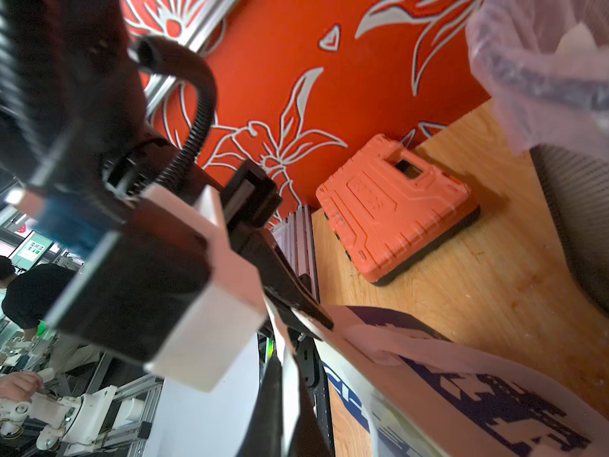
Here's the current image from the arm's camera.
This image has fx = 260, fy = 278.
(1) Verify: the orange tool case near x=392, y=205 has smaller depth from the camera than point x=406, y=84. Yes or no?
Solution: Yes.
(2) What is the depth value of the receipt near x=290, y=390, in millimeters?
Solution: It's 75 millimeters away.
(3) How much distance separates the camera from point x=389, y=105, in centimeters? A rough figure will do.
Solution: 55 centimeters.
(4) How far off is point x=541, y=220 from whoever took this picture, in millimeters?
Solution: I'd say 344 millimeters.
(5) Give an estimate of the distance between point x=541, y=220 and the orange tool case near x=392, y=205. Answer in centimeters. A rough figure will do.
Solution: Roughly 18 centimeters.
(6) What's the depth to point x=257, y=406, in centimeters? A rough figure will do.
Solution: Looks like 7 centimeters.
